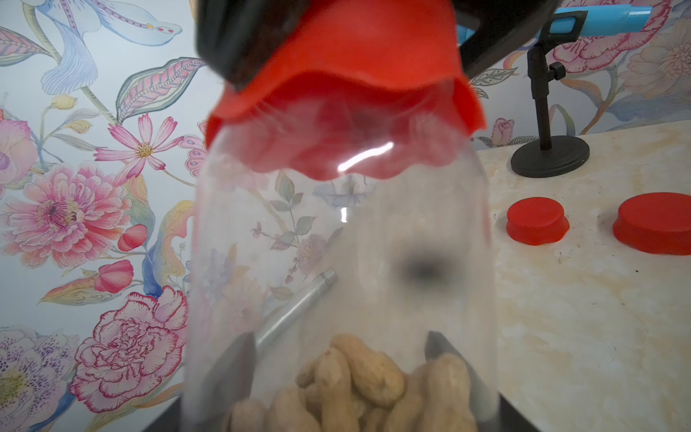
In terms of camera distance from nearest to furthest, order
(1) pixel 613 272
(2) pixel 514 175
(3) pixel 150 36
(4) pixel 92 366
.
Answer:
(1) pixel 613 272 → (4) pixel 92 366 → (3) pixel 150 36 → (2) pixel 514 175

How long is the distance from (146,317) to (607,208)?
676mm

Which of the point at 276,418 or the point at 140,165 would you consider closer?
the point at 276,418

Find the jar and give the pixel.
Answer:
(373,243)

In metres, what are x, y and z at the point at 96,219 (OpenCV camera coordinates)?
(-0.329, 0.011, 0.324)

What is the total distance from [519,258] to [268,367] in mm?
345

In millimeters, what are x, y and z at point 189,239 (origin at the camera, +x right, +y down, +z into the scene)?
(-249, 44, 394)

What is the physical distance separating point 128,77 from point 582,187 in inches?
27.53

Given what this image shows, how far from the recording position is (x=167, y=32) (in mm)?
373

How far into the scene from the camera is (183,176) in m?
0.39

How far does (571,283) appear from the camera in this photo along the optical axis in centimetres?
28.7

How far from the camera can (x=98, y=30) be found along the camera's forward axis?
1.061ft

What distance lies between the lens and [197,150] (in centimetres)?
40.2

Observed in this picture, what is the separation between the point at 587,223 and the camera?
0.33 m

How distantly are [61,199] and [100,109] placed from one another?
120 millimetres

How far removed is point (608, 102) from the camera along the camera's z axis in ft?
1.56

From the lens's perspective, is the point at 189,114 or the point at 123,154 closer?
the point at 123,154

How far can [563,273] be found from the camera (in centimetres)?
29.9

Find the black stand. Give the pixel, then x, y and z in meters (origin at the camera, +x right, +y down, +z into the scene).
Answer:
(550, 157), at (0.378, -0.090, 0.439)
